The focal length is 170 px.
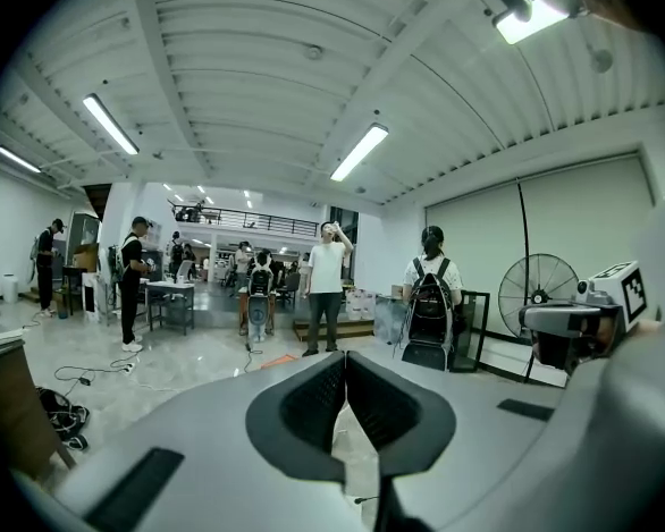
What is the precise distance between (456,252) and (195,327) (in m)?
4.65

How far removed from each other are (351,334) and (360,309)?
734 millimetres

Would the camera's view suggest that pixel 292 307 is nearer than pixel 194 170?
No

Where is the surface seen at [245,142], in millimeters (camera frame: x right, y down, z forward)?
(-1242, -1735, 1983)

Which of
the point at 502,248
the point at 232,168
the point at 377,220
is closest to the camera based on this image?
the point at 502,248

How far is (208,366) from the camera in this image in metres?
1.55

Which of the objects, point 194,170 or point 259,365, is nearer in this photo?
point 259,365

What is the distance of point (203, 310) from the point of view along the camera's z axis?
266.5 cm

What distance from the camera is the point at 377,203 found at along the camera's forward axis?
3828 mm

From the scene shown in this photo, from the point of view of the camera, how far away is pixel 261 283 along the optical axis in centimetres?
247.5

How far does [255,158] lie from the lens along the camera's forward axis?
7.773ft

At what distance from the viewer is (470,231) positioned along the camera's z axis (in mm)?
2188

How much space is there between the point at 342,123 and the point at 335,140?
0.31 m

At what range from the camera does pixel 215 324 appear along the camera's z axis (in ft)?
8.88

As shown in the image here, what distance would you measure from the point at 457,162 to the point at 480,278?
5.726ft

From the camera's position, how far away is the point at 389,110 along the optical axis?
1359mm

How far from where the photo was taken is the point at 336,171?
2.16 metres

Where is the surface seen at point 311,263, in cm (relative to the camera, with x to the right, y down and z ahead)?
(-27.2, -2.9, 221.1)

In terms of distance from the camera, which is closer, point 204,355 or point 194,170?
point 204,355

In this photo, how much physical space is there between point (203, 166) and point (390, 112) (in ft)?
9.57

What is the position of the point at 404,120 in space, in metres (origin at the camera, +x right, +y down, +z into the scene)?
(0.769, -1.604, 1.453)

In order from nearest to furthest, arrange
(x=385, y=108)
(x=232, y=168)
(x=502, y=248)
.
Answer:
(x=385, y=108)
(x=502, y=248)
(x=232, y=168)

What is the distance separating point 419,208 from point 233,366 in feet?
12.57
